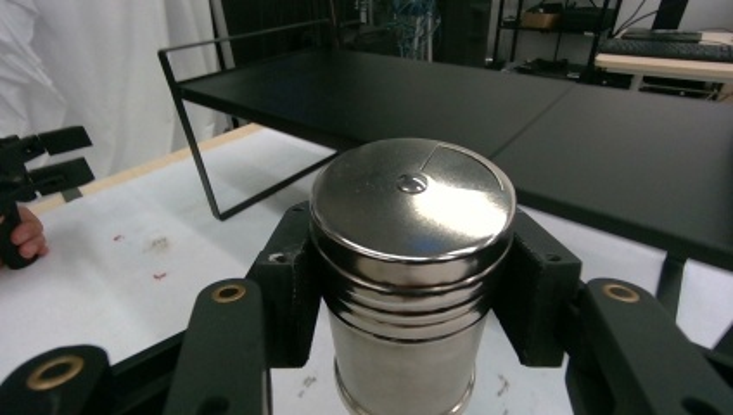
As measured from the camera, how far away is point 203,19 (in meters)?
1.634

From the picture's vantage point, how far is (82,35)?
4.435 ft

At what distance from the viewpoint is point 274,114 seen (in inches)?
10.92

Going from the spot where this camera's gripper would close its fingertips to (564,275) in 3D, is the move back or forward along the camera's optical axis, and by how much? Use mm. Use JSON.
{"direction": "back", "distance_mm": 46}

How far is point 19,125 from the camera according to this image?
1277 millimetres

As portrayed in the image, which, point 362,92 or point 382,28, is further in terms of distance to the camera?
point 382,28

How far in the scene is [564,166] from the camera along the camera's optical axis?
194 mm

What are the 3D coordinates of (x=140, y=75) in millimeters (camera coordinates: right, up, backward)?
(-918, 535, -1520)

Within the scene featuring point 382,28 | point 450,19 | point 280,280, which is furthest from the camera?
point 450,19

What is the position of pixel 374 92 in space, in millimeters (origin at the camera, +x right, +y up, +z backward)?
(7, 95, -313)

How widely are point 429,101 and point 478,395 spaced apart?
211mm

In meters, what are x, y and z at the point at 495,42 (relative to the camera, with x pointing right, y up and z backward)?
(1.035, 1.315, -2.996)

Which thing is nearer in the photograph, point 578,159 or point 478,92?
point 578,159

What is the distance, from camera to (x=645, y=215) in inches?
6.13

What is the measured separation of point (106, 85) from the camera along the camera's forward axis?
1.453 m

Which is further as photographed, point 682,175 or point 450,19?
point 450,19

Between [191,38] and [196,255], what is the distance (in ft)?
5.187

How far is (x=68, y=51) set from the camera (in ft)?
4.390

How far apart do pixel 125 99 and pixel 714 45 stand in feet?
6.685

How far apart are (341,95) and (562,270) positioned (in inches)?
10.67

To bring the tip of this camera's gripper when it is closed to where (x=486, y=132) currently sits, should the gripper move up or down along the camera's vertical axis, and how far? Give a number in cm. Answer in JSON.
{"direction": "up", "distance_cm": 5.3}

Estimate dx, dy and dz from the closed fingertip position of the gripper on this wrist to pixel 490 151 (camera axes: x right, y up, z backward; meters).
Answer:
(0.061, 0.038, -0.100)

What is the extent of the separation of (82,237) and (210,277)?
178 millimetres

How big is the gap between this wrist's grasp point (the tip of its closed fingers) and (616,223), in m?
0.105

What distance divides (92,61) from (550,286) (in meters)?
1.791

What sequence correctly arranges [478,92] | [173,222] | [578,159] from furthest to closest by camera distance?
[173,222] > [478,92] > [578,159]

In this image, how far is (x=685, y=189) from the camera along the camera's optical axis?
17.2cm
